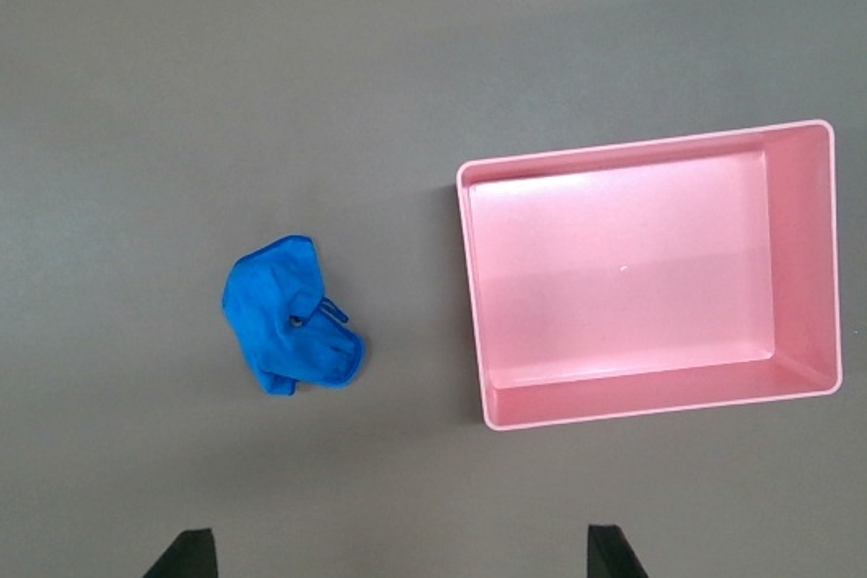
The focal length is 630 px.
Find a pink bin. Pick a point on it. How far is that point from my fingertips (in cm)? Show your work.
Where the fingertips would meet: pixel (402, 538), depth ≈ 16.4 cm
Pink bin: pixel (651, 275), depth ≈ 64.2 cm
Forward = object depth - fingertip depth = 64.2 - 16.4 = 47.8 cm
Right of the fingertips ≈ 22.4 cm
Down from the fingertips ≈ -9.5 cm
Straight-line distance = √(forward² + right² + down²) = √(47.8² + 22.4² + (-9.5)²) = 53.6 cm
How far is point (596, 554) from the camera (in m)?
0.140
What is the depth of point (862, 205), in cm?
62.7
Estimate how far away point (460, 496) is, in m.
0.683
